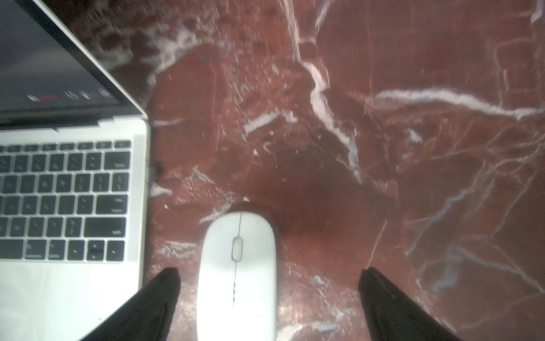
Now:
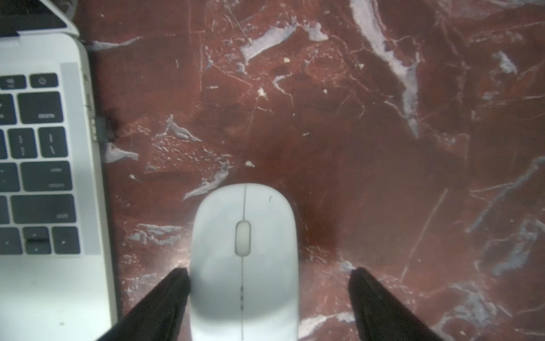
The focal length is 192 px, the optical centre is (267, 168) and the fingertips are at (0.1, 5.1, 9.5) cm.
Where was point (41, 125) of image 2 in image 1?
[115, 171]
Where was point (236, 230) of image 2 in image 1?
[232, 243]
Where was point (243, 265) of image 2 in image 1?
[236, 267]
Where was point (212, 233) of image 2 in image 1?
[215, 247]
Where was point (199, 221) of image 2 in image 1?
[208, 239]
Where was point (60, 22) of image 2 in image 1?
[138, 111]
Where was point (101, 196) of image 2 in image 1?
[144, 219]
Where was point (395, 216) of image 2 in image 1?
[350, 240]
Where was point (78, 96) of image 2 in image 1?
[141, 154]
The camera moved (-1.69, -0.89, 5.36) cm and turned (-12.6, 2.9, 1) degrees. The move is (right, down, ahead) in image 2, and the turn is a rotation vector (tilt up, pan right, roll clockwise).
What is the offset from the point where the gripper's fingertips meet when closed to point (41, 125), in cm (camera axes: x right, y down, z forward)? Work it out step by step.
In image 1: (115, 171)
Lens distortion: small
With the camera's turn undone = (115, 171) rotated by (12.6, -2.9, -1) degrees = (95, 130)
Disparity in x = 95 − 41 = 54 px
Pixels from centre = 95 − 267 = -172 px
Depth = (focal length × move right − pixels from centre × move ahead) / disparity = (192 × (-1.69) − (-172) × 5.36) / 54 = (-324.48 − (-921.92)) / 54 = 597.44 / 54 = 11.1 cm
Right of the camera ≈ -13.2 cm
Down from the camera ≈ -2.3 cm
Offset = (right, down, depth) − fingertips = (-13.2, -2.3, 11.1) − (0.1, 5.1, 9.5) = (-13.3, -7.4, 1.6) cm
Is that point where the fingertips would close? no
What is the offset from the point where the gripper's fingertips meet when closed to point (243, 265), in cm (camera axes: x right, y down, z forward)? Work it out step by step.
In image 1: (236, 267)
Lens distortion: small
With the camera's turn undone = (236, 267) rotated by (12.6, -2.9, -1) degrees = (230, 219)
Disparity in y = 219 − 265 = -46 px
Pixels from centre = 219 − 168 = 51 px
Depth = (focal length × move down − pixels from centre × move ahead) / disparity = (192 × (-0.89) − 51 × 5.36) / (-46) = (-170.88 − 273.36) / (-46) = -444.24 / (-46) = 9.7 cm
Right of the camera ≈ -1.2 cm
Down from the camera ≈ 4.6 cm
Offset = (right, down, depth) − fingertips = (-1.2, 4.6, 9.7) − (0.1, 5.1, 9.5) = (-1.3, -0.5, 0.2) cm
Is that point where the fingertips would close? yes
